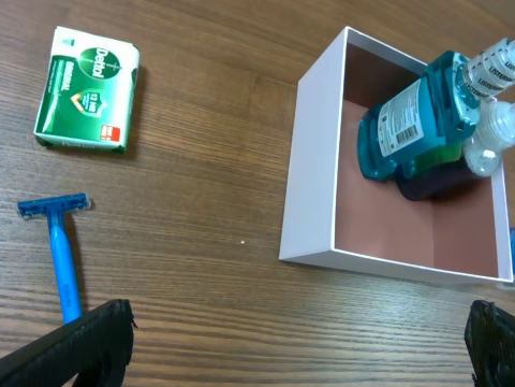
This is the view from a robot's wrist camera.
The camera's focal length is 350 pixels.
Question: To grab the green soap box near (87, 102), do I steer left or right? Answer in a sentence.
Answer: Relative to my fingers, the green soap box near (87, 102) is on my left.

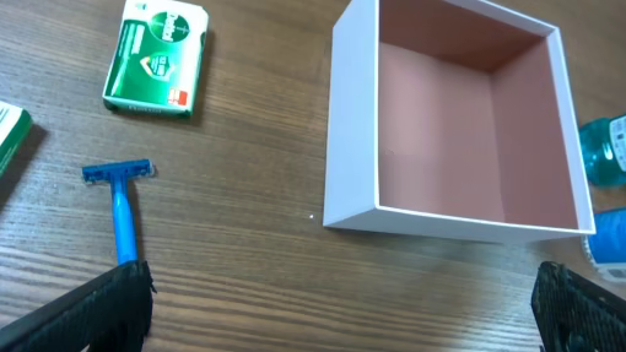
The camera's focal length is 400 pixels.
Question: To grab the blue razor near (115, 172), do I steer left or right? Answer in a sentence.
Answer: Relative to my fingers, the blue razor near (115, 172) is on my left.

